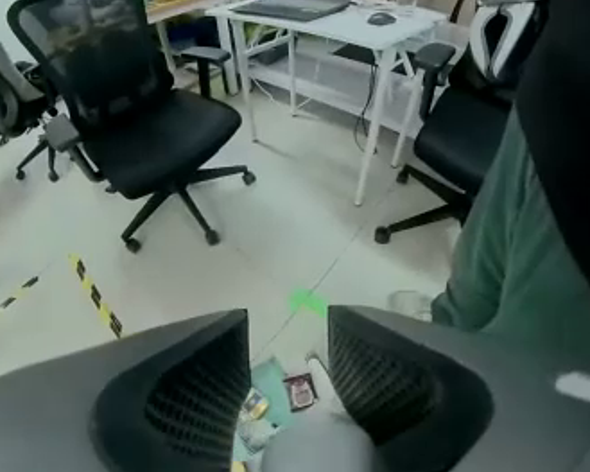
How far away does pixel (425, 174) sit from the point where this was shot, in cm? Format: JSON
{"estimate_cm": 115.8}
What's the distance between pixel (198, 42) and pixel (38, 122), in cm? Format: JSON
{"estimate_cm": 159.1}
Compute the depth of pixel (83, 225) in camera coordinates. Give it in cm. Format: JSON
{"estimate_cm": 114.6}
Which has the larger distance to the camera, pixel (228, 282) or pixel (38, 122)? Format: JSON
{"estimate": "pixel (38, 122)"}
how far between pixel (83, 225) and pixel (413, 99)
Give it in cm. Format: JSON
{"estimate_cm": 162.1}
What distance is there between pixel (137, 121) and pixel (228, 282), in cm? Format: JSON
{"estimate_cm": 70.9}
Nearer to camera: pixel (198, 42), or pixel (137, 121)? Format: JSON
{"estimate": "pixel (137, 121)"}
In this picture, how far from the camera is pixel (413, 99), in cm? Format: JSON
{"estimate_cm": 92.7}
